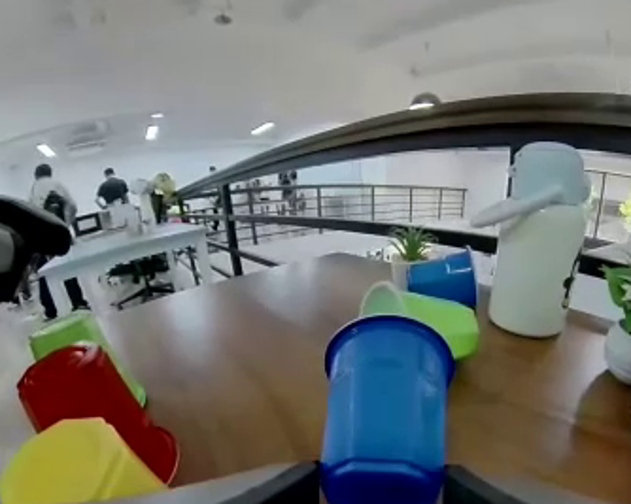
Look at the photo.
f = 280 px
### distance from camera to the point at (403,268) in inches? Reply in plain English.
The distance between the lens and the point at (403,268) is 14 inches.

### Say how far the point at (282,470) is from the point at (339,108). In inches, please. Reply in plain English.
The 3D distance between the point at (282,470) and the point at (339,108) comes to 213 inches.

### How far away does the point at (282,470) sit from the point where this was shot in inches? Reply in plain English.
Looking through the camera, the point at (282,470) is about 3 inches away.

